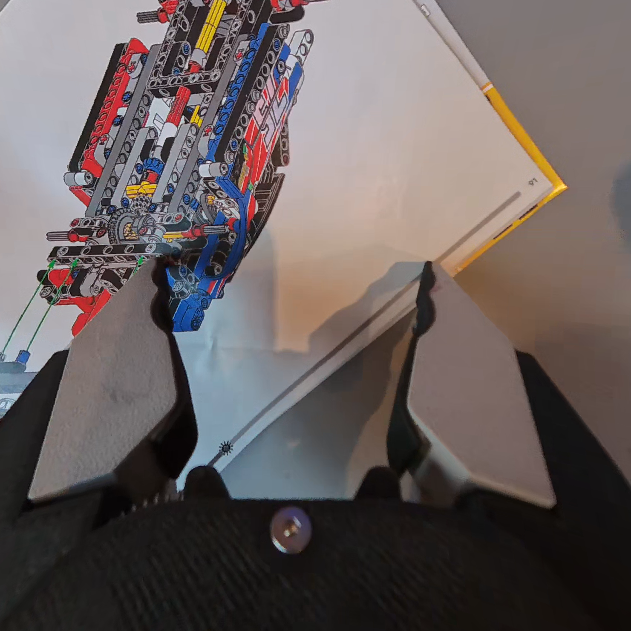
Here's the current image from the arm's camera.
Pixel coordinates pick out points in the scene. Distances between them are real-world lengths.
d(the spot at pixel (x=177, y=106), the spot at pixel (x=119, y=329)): 10 centimeters
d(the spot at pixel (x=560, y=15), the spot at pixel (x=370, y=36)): 7 centimeters
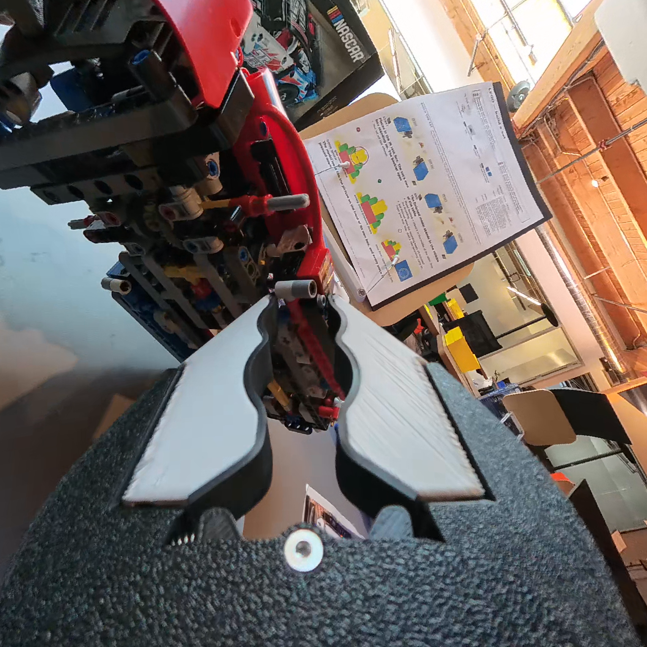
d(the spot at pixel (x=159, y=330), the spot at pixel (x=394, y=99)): 57 centimeters
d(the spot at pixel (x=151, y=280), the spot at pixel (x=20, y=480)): 10 centimeters
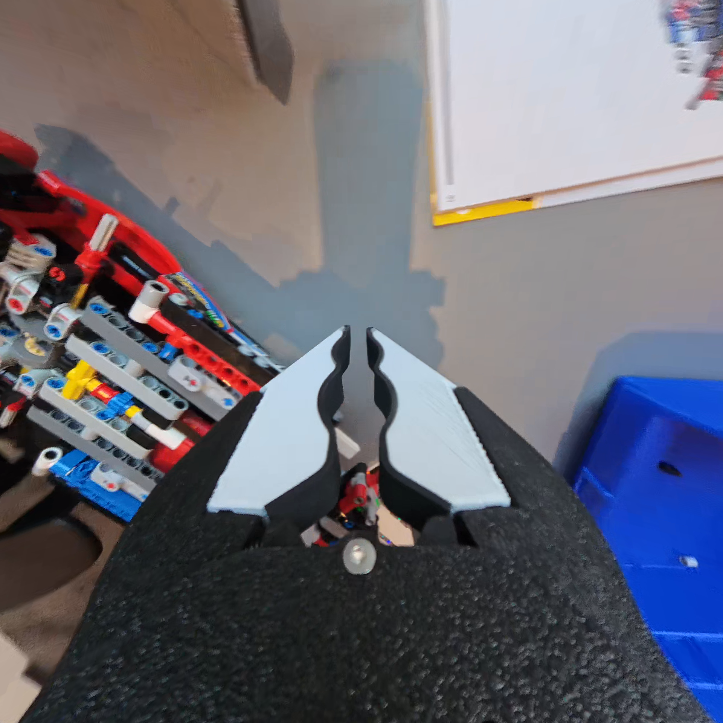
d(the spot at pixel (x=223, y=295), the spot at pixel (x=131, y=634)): 17 centimeters
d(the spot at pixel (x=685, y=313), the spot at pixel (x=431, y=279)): 15 centimeters
